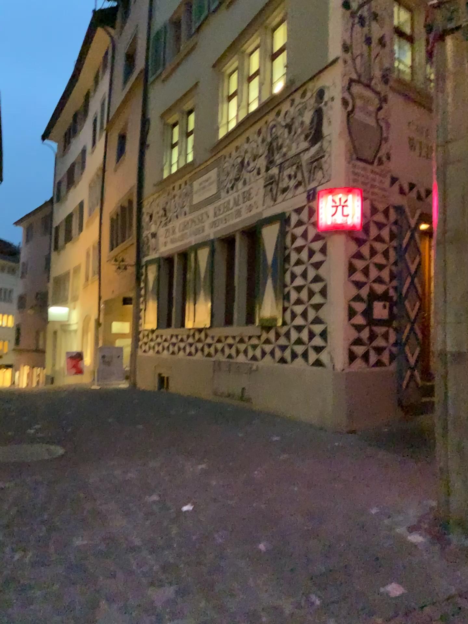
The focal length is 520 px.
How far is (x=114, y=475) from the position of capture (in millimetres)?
4129

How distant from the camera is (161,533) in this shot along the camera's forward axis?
10.2 ft

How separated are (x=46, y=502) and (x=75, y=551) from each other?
0.79 m

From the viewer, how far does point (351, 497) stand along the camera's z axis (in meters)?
3.73

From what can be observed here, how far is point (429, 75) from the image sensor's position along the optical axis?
3518 millimetres

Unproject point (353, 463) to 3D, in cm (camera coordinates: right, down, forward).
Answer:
(105, 138, 451)

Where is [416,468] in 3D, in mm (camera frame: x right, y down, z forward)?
(1544, 1368, 4336)

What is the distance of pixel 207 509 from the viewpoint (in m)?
3.50

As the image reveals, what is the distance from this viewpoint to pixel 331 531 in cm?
318

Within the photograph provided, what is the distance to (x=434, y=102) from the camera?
11.5 ft

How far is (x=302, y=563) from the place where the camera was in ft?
9.18

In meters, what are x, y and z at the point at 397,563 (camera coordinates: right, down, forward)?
(0.89, 1.40, 2.81)

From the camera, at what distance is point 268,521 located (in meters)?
3.32

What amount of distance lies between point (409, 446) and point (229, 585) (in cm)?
294
